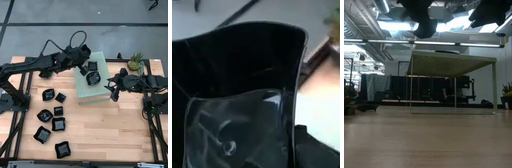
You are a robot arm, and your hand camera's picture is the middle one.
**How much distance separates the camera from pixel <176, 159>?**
~16.8 cm.

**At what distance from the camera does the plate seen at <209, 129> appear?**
~17.1 cm.

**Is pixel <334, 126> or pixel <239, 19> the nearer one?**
Pixel <334, 126>.

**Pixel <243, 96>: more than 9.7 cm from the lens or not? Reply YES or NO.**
YES.

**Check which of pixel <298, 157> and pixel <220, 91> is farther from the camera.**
Pixel <220, 91>.

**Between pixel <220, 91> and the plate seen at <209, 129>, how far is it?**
~2.5 cm.

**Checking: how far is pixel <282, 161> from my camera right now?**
~7.7 cm.

